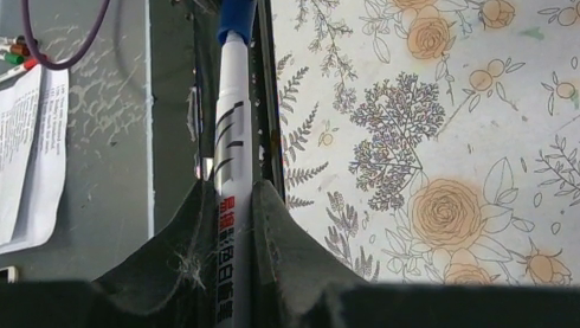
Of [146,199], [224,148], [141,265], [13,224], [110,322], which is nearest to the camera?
[110,322]

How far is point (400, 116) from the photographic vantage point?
12.65 inches

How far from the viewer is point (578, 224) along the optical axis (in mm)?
262

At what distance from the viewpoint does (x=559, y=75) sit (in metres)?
0.274

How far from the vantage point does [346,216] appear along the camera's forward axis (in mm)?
334

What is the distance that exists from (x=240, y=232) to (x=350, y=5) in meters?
0.280

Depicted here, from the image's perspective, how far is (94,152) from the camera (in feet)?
1.648

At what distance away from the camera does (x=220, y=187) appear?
130 mm

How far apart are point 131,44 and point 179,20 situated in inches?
2.76

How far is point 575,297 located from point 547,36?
0.280 meters

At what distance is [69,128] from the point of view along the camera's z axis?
0.535 meters

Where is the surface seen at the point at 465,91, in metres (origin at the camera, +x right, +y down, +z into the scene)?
(0.099, -0.042, 0.300)

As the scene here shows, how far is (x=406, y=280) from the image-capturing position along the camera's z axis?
0.307m

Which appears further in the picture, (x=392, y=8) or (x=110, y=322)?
(x=392, y=8)

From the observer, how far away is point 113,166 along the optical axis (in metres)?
0.479

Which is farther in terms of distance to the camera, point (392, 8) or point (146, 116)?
point (146, 116)

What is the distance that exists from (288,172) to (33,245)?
0.323 metres

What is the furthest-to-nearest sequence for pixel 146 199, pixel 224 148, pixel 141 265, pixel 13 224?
pixel 13 224
pixel 146 199
pixel 224 148
pixel 141 265

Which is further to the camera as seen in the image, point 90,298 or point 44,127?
point 44,127

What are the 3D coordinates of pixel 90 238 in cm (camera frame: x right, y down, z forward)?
(-19.5, 7.3, 48.5)

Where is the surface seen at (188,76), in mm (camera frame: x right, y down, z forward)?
(-88, -76, 432)

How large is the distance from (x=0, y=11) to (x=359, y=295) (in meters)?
0.824

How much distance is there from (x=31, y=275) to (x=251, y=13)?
0.494 m
